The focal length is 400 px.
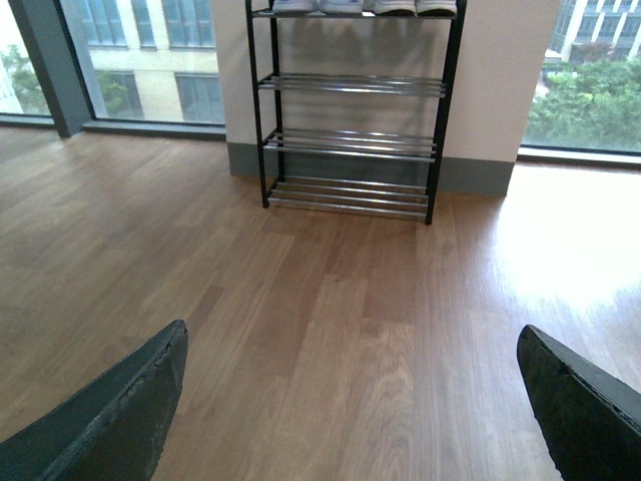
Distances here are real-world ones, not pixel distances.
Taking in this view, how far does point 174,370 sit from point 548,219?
52.07 inches

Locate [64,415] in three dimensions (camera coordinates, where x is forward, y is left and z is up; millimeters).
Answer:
(67, 43, -29)

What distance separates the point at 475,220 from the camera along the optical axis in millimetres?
1191

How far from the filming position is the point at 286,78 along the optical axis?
119.3cm

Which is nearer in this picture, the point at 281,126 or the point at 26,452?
the point at 26,452

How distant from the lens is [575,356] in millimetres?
84

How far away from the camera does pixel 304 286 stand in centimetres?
92.7

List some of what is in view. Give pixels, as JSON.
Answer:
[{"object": "black chrome-barred shoe rack", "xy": [351, 109]}]

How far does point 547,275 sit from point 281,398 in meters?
0.708

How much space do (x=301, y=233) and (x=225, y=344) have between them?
427 mm

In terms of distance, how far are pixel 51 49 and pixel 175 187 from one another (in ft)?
3.013

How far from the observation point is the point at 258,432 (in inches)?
24.74

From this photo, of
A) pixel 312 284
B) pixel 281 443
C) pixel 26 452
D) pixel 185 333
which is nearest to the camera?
pixel 26 452

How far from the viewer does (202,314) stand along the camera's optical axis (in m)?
0.850

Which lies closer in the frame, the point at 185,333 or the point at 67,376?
the point at 185,333

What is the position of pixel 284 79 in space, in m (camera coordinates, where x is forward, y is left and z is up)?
(1.189, 0.107, 0.495)

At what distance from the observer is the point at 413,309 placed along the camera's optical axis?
86.2 centimetres

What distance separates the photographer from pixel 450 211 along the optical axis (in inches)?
48.56
